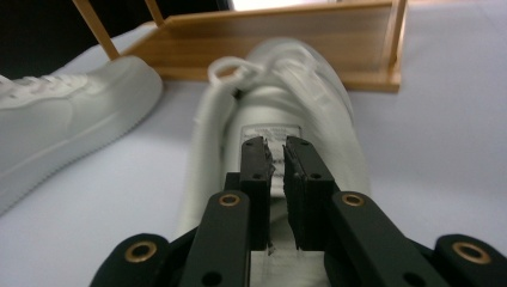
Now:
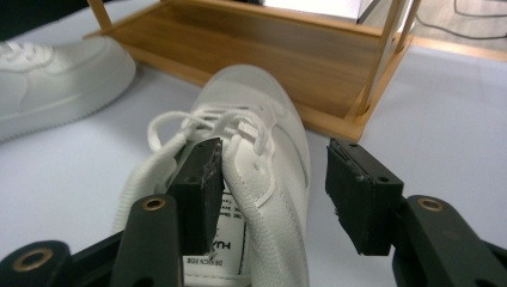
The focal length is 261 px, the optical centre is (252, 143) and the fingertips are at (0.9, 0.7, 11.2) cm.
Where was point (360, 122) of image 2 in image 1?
[394, 72]
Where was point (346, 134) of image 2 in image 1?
[385, 84]
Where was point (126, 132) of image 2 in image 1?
[171, 135]
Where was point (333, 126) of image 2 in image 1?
[369, 80]
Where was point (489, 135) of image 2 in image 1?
out of view
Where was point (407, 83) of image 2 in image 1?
[419, 34]
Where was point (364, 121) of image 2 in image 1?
[397, 70]
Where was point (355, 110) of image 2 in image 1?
[387, 62]
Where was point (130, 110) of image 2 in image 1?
[168, 117]
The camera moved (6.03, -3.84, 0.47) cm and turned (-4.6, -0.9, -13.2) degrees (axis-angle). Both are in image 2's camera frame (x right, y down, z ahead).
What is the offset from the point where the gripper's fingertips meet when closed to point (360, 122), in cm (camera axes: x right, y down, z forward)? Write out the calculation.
Match in image 1: (394, 72)
Lens distortion: small
With the camera's turn undone = (394, 72) rotated by (4.6, 0.9, 13.2) degrees = (418, 85)
Shift in x = 418 - 360 = 58 px
Pixels from centre = 418 - 252 = 166 px
Depth = (focal length · move right - pixels from centre · move ahead) / shift = (261 · 6.03 - 166 · 0.47) / 58 = (1573.83 - 78.02) / 58 = 1495.81 / 58 = 25.8 cm
Right of the camera = (x - centre x) · depth / focal length = (360 - 252) · 25.8 / 261 = 10.7 cm
Down from the camera = (y - centre y) · depth / focal length = (122 - 143) · 25.8 / 261 = -2.1 cm
Offset = (right, down, depth) - fingertips = (10.7, -2.1, 25.8) - (0.9, 0.7, 11.2) = (9.8, -2.8, 14.6) cm
Between the fingers? no
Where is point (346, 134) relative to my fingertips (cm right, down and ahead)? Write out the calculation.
Match in image 1: (385, 84)
Lens distortion: small
With the camera's turn undone = (385, 84) rotated by (4.6, 0.9, 13.2) degrees = (405, 95)
Shift in x = 405 - 346 = 59 px
Pixels from centre = 405 - 252 = 153 px
Depth = (focal length · move right - pixels from centre · move ahead) / shift = (261 · 6.03 - 153 · 0.47) / 59 = (1573.83 - 71.91) / 59 = 1501.92 / 59 = 25.5 cm
Right of the camera = (x - centre x) · depth / focal length = (346 - 252) · 25.5 / 261 = 9.2 cm
Down from the camera = (y - centre y) · depth / focal length = (134 - 143) · 25.5 / 261 = -0.9 cm
Offset = (right, down, depth) - fingertips = (9.2, -0.9, 25.5) - (0.9, 0.7, 11.2) = (8.3, -1.6, 14.3) cm
Between the fingers? no
